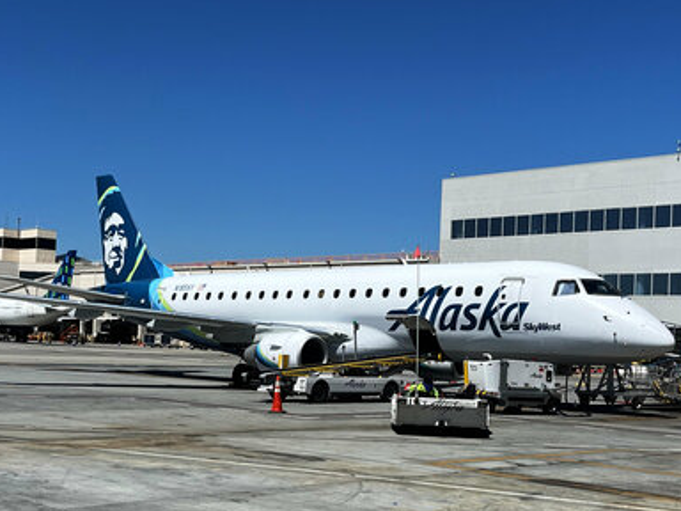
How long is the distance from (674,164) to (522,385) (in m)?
31.0

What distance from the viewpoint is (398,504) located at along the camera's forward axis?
11.9m

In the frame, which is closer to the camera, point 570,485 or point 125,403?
point 570,485

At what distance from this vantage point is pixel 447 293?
3202cm

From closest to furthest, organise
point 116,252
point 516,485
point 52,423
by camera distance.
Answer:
point 516,485 < point 52,423 < point 116,252

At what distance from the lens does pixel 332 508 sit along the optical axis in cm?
1154

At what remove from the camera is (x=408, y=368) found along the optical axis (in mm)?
35233

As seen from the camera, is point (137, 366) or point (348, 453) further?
point (137, 366)

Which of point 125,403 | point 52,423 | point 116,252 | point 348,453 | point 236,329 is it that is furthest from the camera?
point 116,252

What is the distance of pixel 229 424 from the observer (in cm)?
2255

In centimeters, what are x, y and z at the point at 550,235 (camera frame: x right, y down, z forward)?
(1373, -134, 5992)

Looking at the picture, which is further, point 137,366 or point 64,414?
point 137,366

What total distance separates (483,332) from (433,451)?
12.8 m

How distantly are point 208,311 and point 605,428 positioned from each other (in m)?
21.9

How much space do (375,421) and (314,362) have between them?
1028 cm

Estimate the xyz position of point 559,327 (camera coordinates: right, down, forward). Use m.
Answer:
(6.84, 2.24, 28.50)

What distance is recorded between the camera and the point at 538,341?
29067 millimetres

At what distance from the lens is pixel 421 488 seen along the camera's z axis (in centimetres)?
1330

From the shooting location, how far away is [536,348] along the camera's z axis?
96.2 ft

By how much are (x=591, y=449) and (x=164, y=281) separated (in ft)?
97.3

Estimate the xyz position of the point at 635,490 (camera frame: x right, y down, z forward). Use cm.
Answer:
(454, 361, 1381)

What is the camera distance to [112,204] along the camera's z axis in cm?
4688

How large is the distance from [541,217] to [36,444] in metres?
47.3
